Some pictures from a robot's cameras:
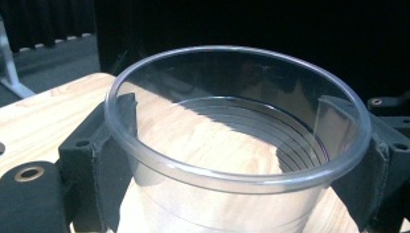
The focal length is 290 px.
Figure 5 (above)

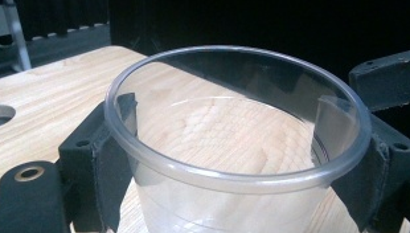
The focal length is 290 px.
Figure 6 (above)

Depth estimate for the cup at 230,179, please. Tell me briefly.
Estimated at 2.2 in.
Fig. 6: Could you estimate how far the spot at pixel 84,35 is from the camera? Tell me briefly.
That's 88.6 in.
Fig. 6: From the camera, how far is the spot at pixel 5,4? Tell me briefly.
Close to 54.4 in.
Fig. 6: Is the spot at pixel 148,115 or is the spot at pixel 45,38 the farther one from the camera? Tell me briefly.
The spot at pixel 45,38 is deeper.
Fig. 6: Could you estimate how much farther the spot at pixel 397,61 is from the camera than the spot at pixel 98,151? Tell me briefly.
By about 2.4 in.
